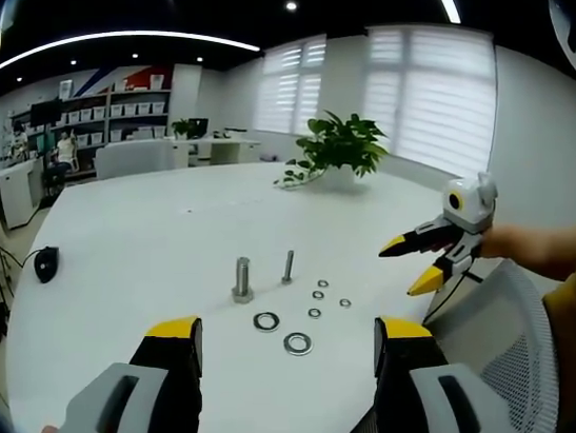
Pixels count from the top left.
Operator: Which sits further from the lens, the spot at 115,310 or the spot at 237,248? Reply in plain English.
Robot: Looks like the spot at 237,248.
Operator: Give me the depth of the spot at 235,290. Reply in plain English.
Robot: Looks like 30.7cm.
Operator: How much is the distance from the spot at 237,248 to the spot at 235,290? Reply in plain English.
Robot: It's about 14.5cm.
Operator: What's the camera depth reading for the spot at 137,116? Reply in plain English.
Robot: Around 326.8cm.
